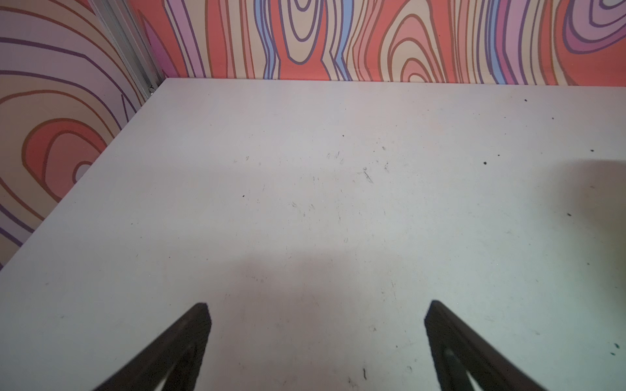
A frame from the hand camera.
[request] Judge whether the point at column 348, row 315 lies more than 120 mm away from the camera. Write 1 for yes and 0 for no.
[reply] 1
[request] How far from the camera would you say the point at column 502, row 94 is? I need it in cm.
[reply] 36 cm
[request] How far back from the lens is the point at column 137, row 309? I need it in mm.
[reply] 159 mm
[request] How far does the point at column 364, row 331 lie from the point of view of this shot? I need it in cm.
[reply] 15 cm
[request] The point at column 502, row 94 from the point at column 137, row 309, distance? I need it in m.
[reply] 0.53 m
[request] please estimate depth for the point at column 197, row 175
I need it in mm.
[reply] 241 mm
